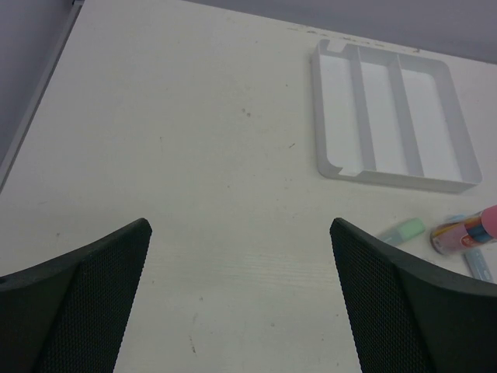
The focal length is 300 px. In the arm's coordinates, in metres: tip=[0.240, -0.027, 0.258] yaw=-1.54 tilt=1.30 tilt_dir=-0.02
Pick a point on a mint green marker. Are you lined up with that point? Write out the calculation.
Mint green marker: at (411, 228)
Going straight down, the gripper lands at: (212, 298)
Error right in the picture ≈ 0.286 m
Error up in the picture ≈ 0.098 m
Picture right, in the arm's axes = (cos(yaw), sin(yaw)) = (cos(-1.54), sin(-1.54)) = (0.031, -1.000)
Picture up, in the arm's axes = (-sin(yaw), cos(yaw)) = (1.000, 0.031)
Move = error right × picture right + error up × picture up = 0.286 × (0.031, -1.000) + 0.098 × (1.000, 0.031) = (0.107, -0.283) m
New position = tip + move = (0.240, -0.027) + (0.107, -0.283) = (0.347, -0.310) m
Distance to move = √(0.107² + (-0.283)²) = 0.303 m
Lined up (within 0.02 m)? 0.303 ≥ 0.02, so no
